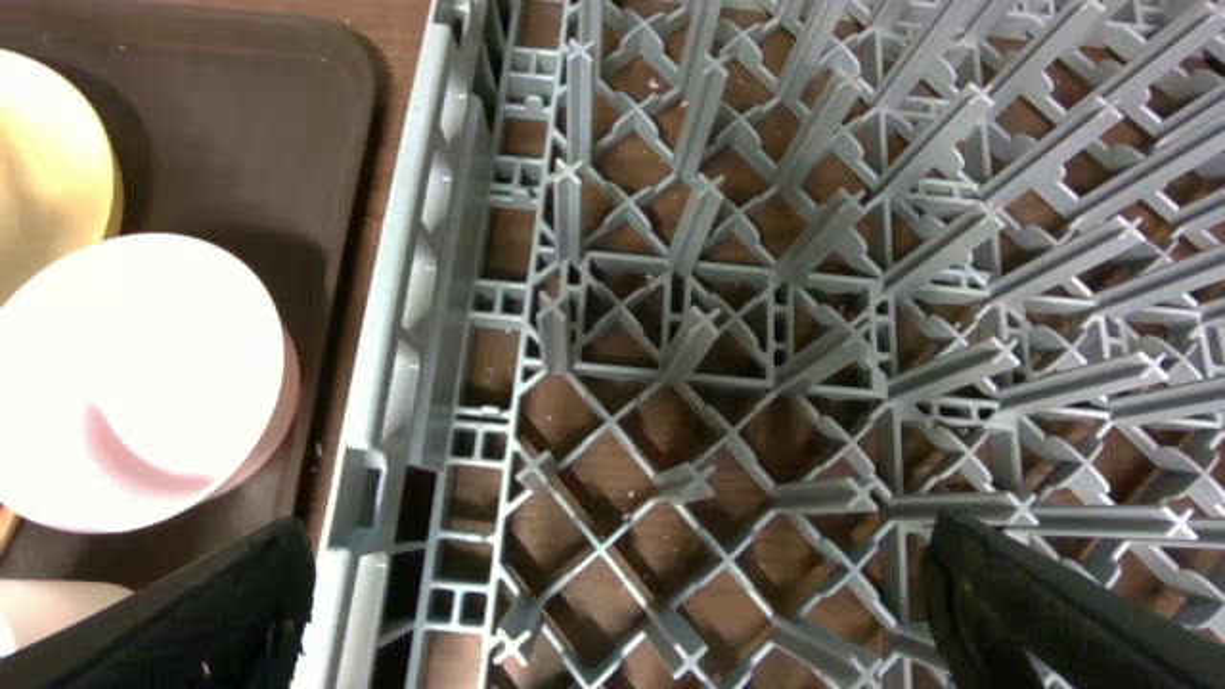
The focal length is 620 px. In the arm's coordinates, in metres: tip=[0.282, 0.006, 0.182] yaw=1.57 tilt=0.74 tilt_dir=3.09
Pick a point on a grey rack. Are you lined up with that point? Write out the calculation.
Grey rack: pixel (768, 288)
Spot straight below the gripper: (589, 553)
Gap right in the picture ≈ 0.085 m
Gap up in the picture ≈ 0.122 m
Picture right, in the arm's axes = (cos(yaw), sin(yaw)) = (cos(1.57), sin(1.57)) = (0.001, 1.000)
Picture up, in the arm's axes = (-sin(yaw), cos(yaw)) = (-1.000, 0.001)
Move = gap right * picture right + gap up * picture up = 0.085 * (0.001, 1.000) + 0.122 * (-1.000, 0.001) = (-0.122, 0.085) m
Target = tip + move = (0.282, 0.006) + (-0.122, 0.085) = (0.160, 0.091) m
Length of the move = sqrt((-0.122)^2 + 0.085^2) = 0.149 m
Lined up (within 0.02 m)? 0.149 >= 0.02, so no
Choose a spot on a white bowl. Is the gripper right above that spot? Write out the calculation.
White bowl: pixel (155, 400)
Spot straight below the gripper: (589, 553)
Gap right in the picture ≈ -0.199 m
Gap up in the picture ≈ 0.065 m
Picture right, in the arm's axes = (cos(yaw), sin(yaw)) = (cos(1.57), sin(1.57)) = (0.001, 1.000)
Picture up, in the arm's axes = (-sin(yaw), cos(yaw)) = (-1.000, 0.001)
Move = gap right * picture right + gap up * picture up = -0.199 * (0.001, 1.000) + 0.065 * (-1.000, 0.001) = (-0.065, -0.199) m
Target = tip + move = (0.282, 0.006) + (-0.065, -0.199) = (0.217, -0.193) m
Length of the move = sqrt((-0.065)^2 + (-0.199)^2) = 0.209 m
Lined up (within 0.02 m)? 0.209 >= 0.02, so no
